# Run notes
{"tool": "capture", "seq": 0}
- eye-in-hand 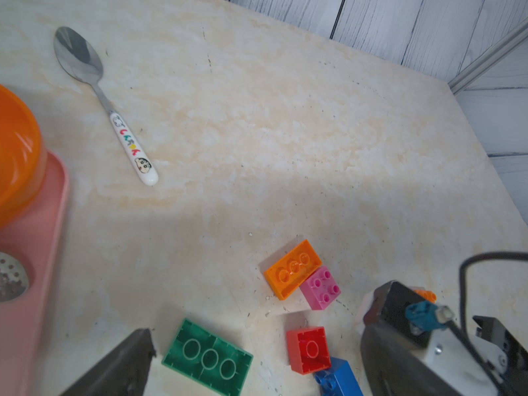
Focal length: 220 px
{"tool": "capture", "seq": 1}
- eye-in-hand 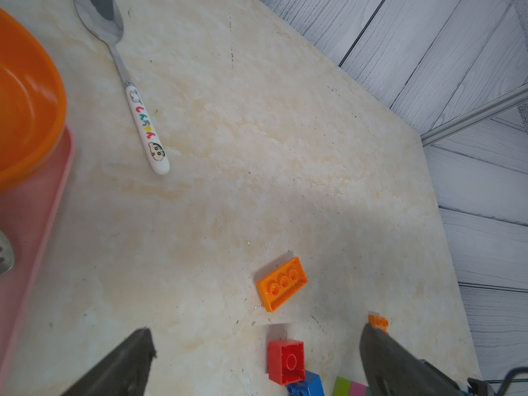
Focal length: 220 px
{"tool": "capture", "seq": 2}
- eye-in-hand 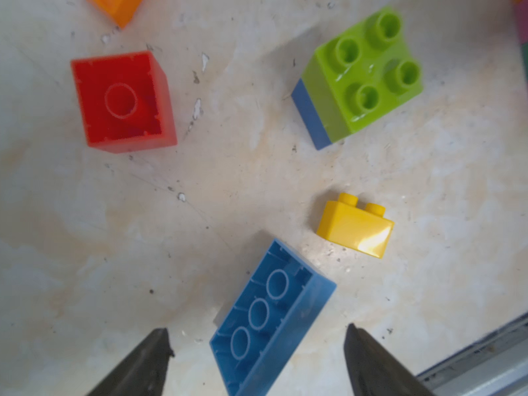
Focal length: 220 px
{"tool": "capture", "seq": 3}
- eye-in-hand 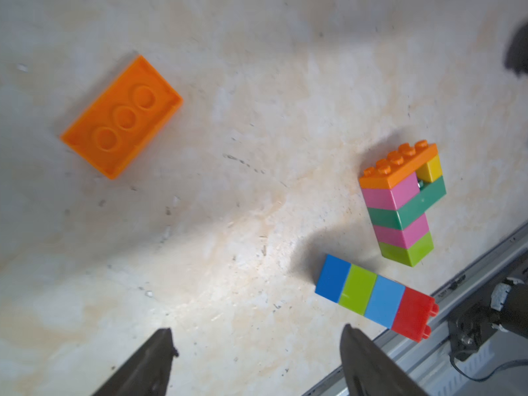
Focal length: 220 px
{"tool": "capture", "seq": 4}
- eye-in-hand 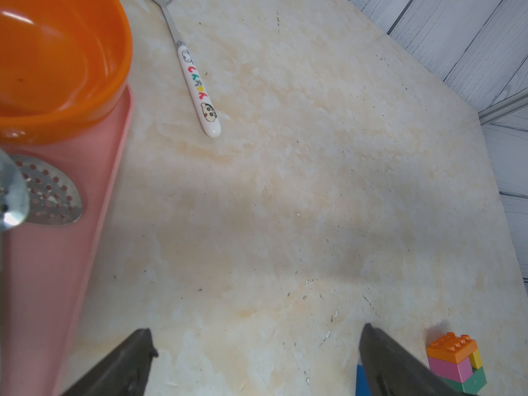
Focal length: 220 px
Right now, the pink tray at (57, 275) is 0.120 m from the gripper tips.
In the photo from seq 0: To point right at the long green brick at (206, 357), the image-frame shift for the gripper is down.
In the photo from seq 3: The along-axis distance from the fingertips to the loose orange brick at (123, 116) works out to 0.074 m.
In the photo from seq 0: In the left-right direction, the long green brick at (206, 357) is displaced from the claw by 0.036 m left.
